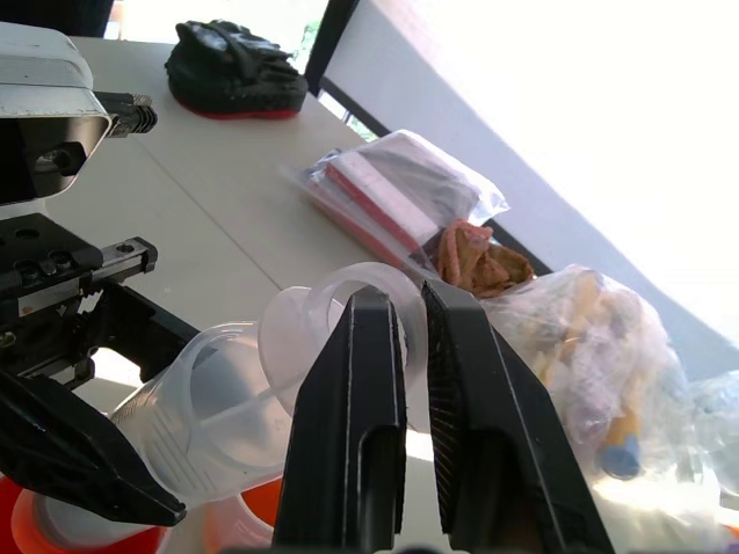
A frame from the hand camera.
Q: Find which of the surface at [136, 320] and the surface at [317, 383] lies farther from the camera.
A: the surface at [136, 320]
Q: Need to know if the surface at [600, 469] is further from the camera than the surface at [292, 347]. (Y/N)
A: Y
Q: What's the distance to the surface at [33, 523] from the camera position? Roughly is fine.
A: about 174 mm
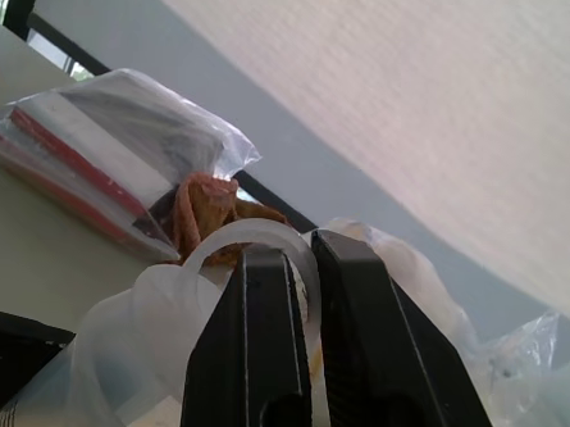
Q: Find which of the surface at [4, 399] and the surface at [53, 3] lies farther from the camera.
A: the surface at [53, 3]
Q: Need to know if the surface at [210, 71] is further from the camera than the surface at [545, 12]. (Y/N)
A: Y
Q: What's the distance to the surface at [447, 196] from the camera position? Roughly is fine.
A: about 830 mm
